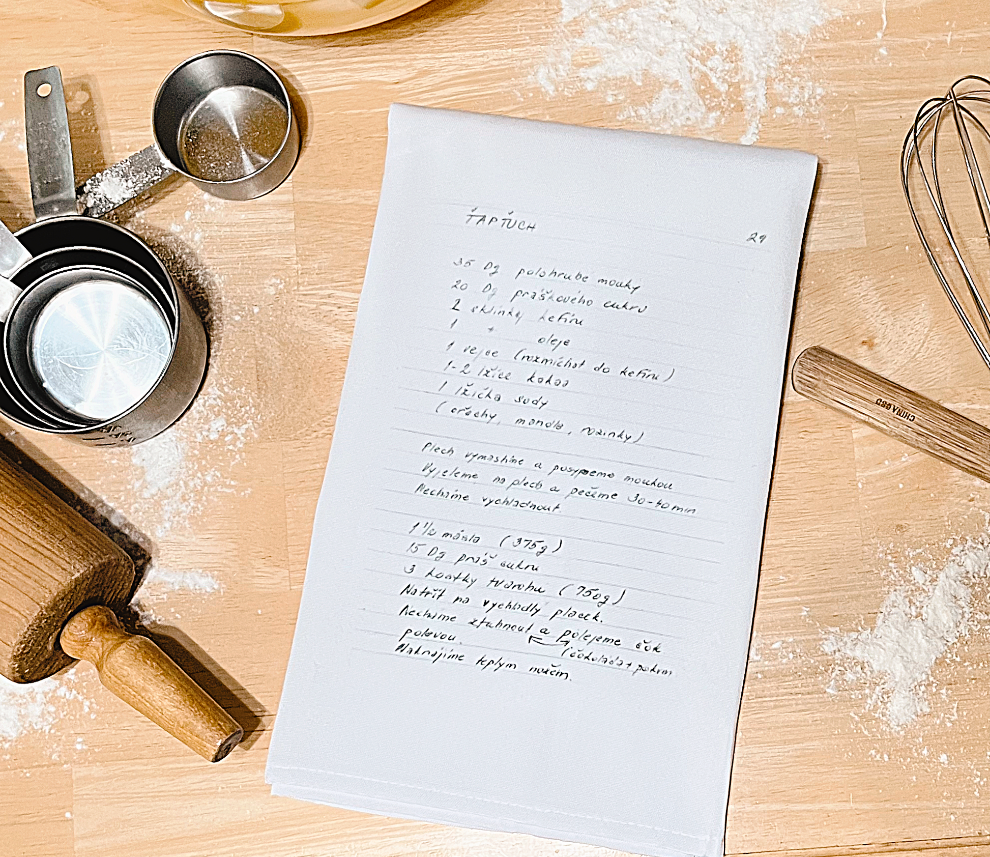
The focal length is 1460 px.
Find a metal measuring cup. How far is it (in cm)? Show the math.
Location: (209, 134)
Endpoints: (80, 199), (288, 94)
Span in pixels = √((288 - 80)² + (199 - 94)²) = 233 px
Actual span ≈ 10.0 cm
Distance from the camera = focal length × actual span / span in pixels = 1460 × 10.0 / 233 = 62.7 cm
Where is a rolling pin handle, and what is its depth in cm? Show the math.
Location: (149, 682)
Endpoints: (70, 618), (233, 747)
Span in pixels = √((233 - 70)² + (747 - 618)²) = 208 px
Actual span ≈ 8.1 cm
Distance from the camera = focal length × actual span / span in pixels = 1460 × 8.1 / 208 = 56.9 cm
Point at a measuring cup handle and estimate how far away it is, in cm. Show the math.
Location: (48, 143)
Endpoints: (41, 69), (55, 216)
Span in pixels = √((55 - 41)² + (216 - 69)²) = 148 px
Actual span ≈ 6.2 cm
Distance from the camera = focal length × actual span / span in pixels = 1460 × 6.2 / 148 = 61.2 cm
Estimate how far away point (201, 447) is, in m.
0.617
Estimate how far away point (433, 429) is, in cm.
61.5
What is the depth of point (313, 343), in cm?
62.5
